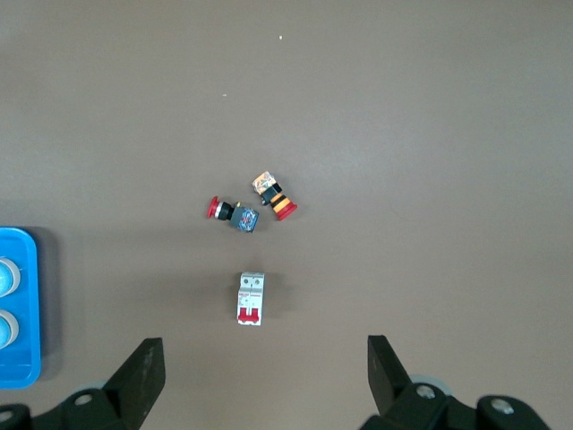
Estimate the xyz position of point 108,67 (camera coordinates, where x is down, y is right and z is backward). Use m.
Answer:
(-0.237, -0.287, -0.548)

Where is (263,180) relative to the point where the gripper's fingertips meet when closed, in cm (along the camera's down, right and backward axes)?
(-11.6, -2.8, -38.0)

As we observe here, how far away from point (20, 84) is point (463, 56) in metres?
0.71

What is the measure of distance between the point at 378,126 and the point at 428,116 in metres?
0.08

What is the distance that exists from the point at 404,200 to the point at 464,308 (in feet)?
0.71

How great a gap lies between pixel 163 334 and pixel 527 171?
67.3 cm

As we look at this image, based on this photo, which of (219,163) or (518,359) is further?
(518,359)

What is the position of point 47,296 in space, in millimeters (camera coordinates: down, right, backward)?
(134, -406, -578)

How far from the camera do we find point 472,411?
10.2 cm

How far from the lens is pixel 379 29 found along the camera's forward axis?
551 millimetres

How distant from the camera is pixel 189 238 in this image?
57.4 centimetres

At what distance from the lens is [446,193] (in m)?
0.58

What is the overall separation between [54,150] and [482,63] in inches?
27.96

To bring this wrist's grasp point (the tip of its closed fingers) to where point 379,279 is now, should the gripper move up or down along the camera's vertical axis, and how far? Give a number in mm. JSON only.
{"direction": "down", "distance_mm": 48}

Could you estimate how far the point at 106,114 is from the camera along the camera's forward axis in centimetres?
55.4

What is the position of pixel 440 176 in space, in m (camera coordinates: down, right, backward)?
(-0.066, 0.252, -0.574)

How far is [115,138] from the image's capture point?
0.56 meters

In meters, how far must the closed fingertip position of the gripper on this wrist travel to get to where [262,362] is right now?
0.47

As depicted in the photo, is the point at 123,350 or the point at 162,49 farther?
the point at 123,350

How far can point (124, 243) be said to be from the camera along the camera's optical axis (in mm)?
572

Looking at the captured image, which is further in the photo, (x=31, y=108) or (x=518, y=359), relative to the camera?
(x=518, y=359)

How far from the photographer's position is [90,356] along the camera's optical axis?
58.8 cm

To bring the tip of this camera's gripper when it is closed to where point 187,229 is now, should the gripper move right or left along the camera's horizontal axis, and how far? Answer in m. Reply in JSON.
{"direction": "left", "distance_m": 0.156}

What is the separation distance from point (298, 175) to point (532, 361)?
52.5cm

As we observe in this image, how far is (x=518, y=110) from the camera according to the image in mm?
566
